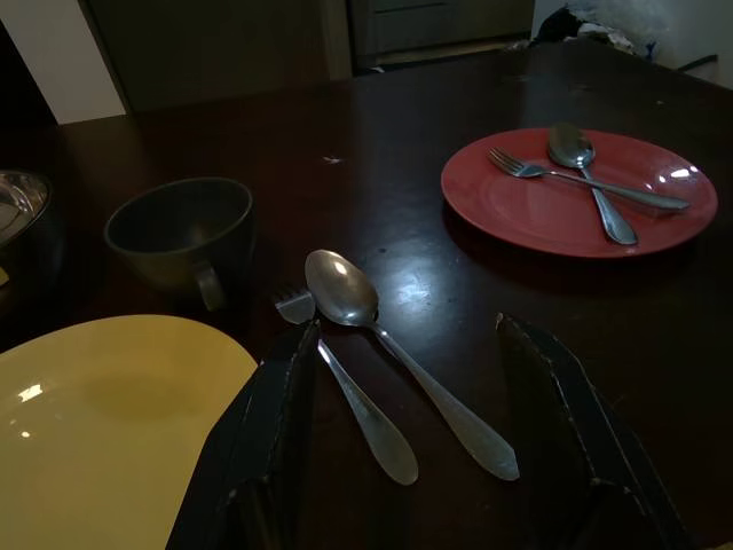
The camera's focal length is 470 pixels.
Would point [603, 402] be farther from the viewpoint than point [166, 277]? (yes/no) no
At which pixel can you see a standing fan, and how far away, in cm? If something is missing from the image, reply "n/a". n/a
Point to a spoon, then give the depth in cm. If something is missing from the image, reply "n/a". [586, 172], 40.9 centimetres
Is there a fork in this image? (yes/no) yes
